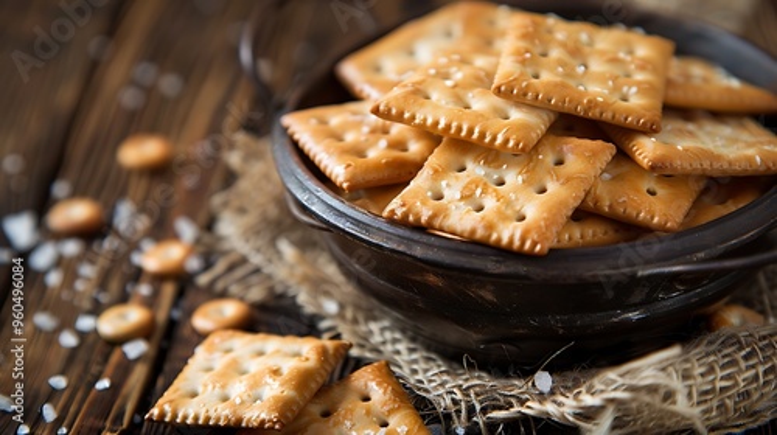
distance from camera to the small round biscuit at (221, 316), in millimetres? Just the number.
399

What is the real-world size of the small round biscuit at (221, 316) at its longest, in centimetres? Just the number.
1.7

